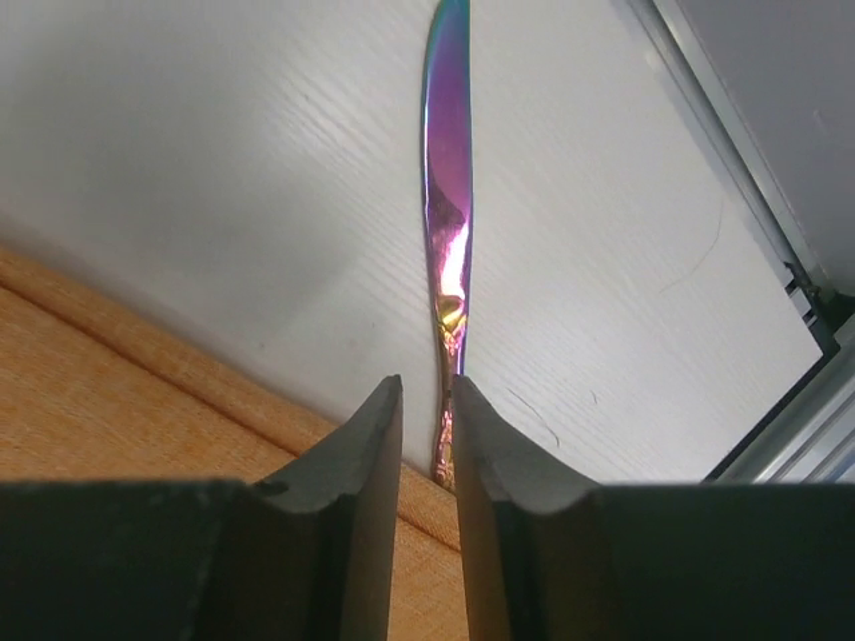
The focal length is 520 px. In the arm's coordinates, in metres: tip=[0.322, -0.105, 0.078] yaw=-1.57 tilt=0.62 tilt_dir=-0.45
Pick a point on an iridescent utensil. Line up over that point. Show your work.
Iridescent utensil: at (446, 123)
Going straight down, the gripper lands at: (378, 321)
Offset right in the picture ≈ 0.027 m
Offset up in the picture ≈ 0.074 m
Picture right, in the arm's axes = (cos(yaw), sin(yaw)) = (cos(-1.57), sin(-1.57)) = (0.001, -1.000)
Picture up, in the arm's axes = (-sin(yaw), cos(yaw)) = (1.000, 0.001)
Move = offset right × picture right + offset up × picture up = 0.027 × (0.001, -1.000) + 0.074 × (1.000, 0.001) = (0.074, -0.027) m
Target = tip + move = (0.322, -0.105) + (0.074, -0.027) = (0.396, -0.132) m
Distance to move = √(0.074² + (-0.027)²) = 0.079 m
Lined up to begin with (within 0.02 m)? 0.079 ≥ 0.02, so no
